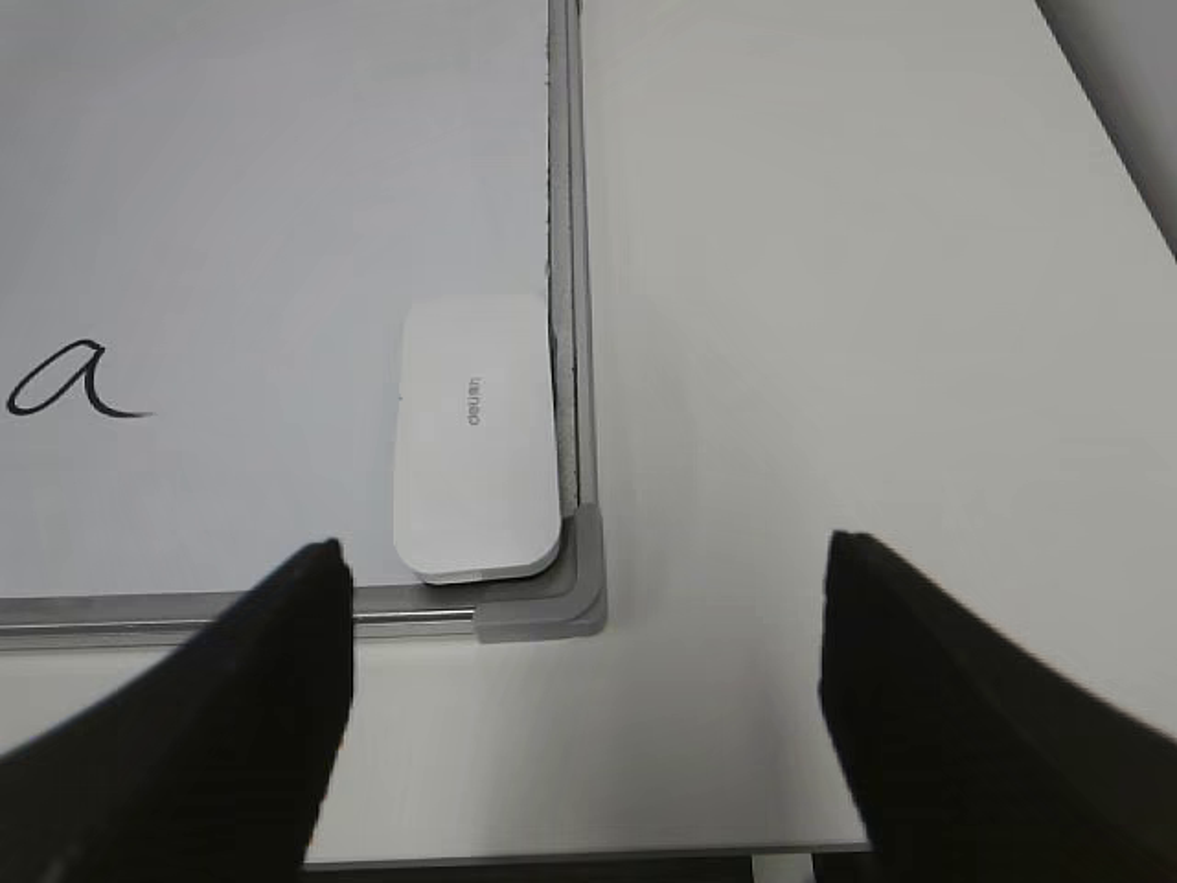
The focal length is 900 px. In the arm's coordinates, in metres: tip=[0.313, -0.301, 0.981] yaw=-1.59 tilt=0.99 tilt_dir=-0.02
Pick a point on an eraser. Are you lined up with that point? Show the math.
Eraser: at (475, 440)
Where the gripper would land if it went straight down: (581, 804)
Gap right in the picture ≈ -0.035 m
Gap up in the picture ≈ 0.113 m
Picture right, in the arm's axes = (cos(yaw), sin(yaw)) = (cos(-1.59), sin(-1.59)) = (-0.019, -1.000)
Picture up, in the arm's axes = (-sin(yaw), cos(yaw)) = (1.000, -0.019)
Move = gap right × picture right + gap up × picture up = -0.035 × (-0.019, -1.000) + 0.113 × (1.000, -0.019) = (0.114, 0.033) m
Target = tip + move = (0.313, -0.301) + (0.114, 0.033) = (0.427, -0.268) m
Length of the move = √(0.114² + 0.033²) = 0.119 m
Lined up (within 0.02 m)? 0.119 ≥ 0.02, so no
